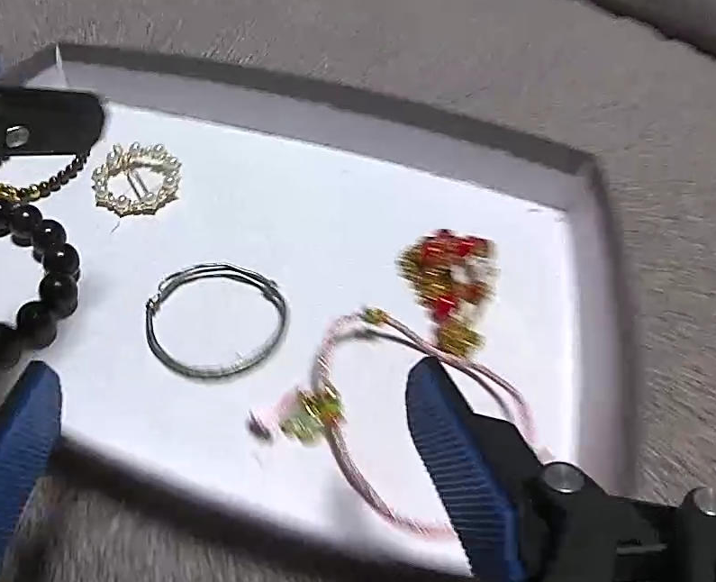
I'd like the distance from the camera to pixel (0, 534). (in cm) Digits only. 7.1
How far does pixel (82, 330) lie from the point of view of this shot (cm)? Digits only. 17.9
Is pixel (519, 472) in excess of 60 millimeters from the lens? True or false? true
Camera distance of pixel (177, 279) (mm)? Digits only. 200
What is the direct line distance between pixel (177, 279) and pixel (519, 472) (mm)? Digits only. 151
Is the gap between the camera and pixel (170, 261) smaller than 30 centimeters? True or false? true
